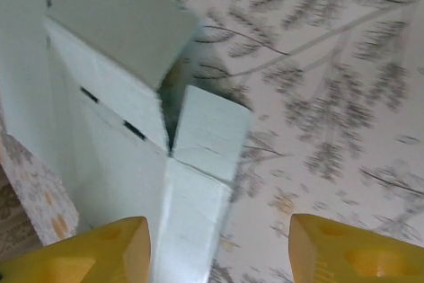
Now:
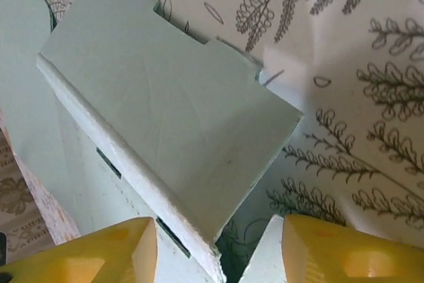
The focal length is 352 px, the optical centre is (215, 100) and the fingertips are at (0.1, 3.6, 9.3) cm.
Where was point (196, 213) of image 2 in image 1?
[147, 78]
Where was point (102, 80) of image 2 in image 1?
[90, 22]
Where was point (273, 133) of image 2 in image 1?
[186, 25]
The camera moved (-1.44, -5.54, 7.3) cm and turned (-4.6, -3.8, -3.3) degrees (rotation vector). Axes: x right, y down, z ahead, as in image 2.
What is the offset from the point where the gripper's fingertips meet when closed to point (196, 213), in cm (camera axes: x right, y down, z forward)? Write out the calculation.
Same point in image 1: (147, 78)
Lens distortion: small
Without the rotation = (147, 78) rotated by (4.6, 3.8, 3.3) degrees = (173, 47)
Shift in y = 47 - 213 = -166 px
Pixels from centre = 47 - 100 = -53 px
Depth = (focal length * move down - pixels from centre * move ahead) / shift = (352 * (-5.54) - (-53) * 7.3) / (-166) = (-1950.08 - (-386.9)) / (-166) = -1563.18 / (-166) = 9.4 cm
Right of the camera = (x - centre x) * depth / focal length = (196 - 215) * 9.4 / 352 = -0.5 cm
Down from the camera = (y - centre y) * depth / focal length = (213 - 100) * 9.4 / 352 = 3.0 cm
Offset = (right, down, depth) - fingertips = (-0.5, 3.0, 9.4) - (0.1, 3.6, 9.3) = (-0.6, -0.6, 0.1) cm
Between the fingers? yes
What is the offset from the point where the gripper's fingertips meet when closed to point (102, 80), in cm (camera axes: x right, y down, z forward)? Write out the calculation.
Same point in image 1: (90, 22)
Lens distortion: small
Without the rotation = (90, 22) rotated by (4.6, 3.8, 3.3) degrees = (119, -13)
Shift in y = -13 - 80 = -93 px
Pixels from centre = -13 - 100 = -113 px
Depth = (focal length * move down - pixels from centre * move ahead) / shift = (352 * (-5.54) - (-113) * 7.3) / (-93) = (-1950.08 - (-824.9)) / (-93) = -1125.18 / (-93) = 12.1 cm
Right of the camera = (x - centre x) * depth / focal length = (102 - 215) * 12.1 / 352 = -3.9 cm
Down from the camera = (y - centre y) * depth / focal length = (80 - 100) * 12.1 / 352 = -0.7 cm
Offset = (right, down, depth) - fingertips = (-3.9, -0.7, 12.1) - (0.1, 3.6, 9.3) = (-4.0, -4.3, 2.8) cm
Between the fingers? no
